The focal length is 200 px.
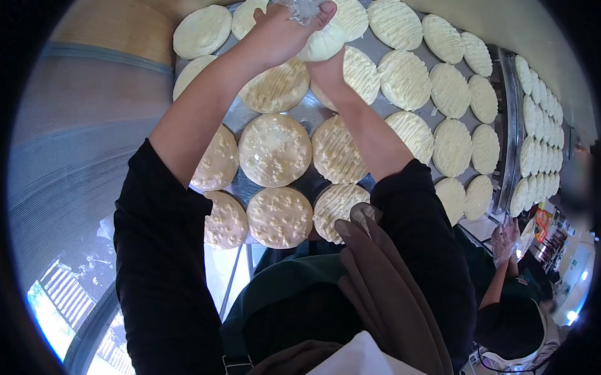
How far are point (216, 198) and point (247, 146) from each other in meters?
0.132

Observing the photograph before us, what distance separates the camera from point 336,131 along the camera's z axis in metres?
0.378

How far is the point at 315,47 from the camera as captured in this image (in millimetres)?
185

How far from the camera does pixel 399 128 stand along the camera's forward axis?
368 mm

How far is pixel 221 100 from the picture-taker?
0.149m

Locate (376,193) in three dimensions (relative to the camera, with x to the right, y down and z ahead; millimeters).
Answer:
(130, 11, 317)

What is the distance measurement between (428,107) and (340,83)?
277 mm

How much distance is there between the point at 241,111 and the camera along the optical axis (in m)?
0.371

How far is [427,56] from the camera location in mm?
324

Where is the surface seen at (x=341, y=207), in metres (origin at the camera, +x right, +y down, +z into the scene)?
(0.089, 0.043, 0.418)

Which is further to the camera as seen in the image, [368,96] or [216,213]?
[216,213]

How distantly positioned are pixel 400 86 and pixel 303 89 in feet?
0.701

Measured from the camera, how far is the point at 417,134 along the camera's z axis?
0.373m

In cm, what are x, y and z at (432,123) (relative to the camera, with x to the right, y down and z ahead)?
(32.6, -16.1, 38.3)

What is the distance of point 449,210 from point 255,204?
500 millimetres

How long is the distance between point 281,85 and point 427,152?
0.359 metres

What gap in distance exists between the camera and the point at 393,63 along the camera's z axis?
13.00 inches

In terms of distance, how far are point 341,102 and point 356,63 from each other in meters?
0.152

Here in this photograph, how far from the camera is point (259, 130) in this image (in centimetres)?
36.1
